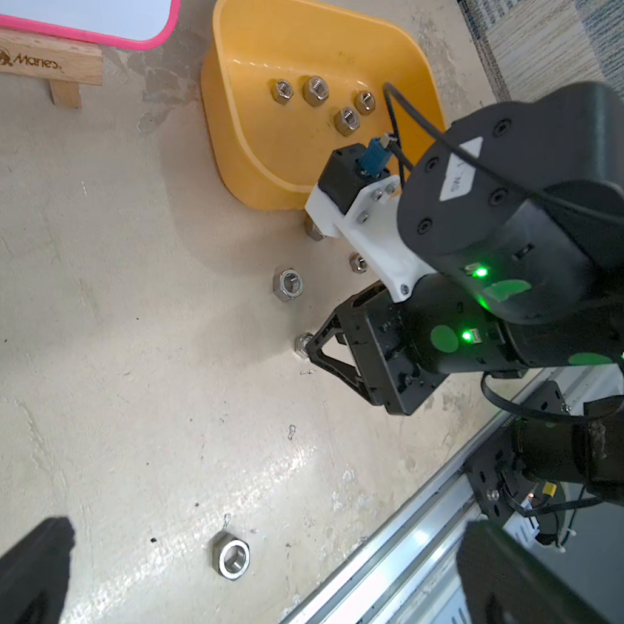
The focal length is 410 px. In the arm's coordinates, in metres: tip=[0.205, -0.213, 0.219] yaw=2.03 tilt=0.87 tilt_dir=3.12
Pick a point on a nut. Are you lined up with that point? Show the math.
Nut: at (232, 556)
Spot straight below the gripper: (122, 469)
Error right in the image ~ 0.081 m
Error up in the image ~ -0.058 m
Image right, in the arm's axes = (cos(yaw), sin(yaw)) = (cos(2.03), sin(2.03)) = (-0.443, 0.896)
Image up, in the arm's axes = (-sin(yaw), cos(yaw)) = (-0.896, -0.443)
Move = error right * image right + error up * image up = 0.081 * (-0.443, 0.896) + (-0.058) * (-0.896, -0.443) = (0.016, 0.098) m
Goal = tip + move = (0.205, -0.213) + (0.016, 0.098) = (0.221, -0.115) m
Length of the move = sqrt(0.016**2 + 0.098**2) = 0.099 m
Lined up (within 0.02 m)? 0.099 >= 0.02, so no
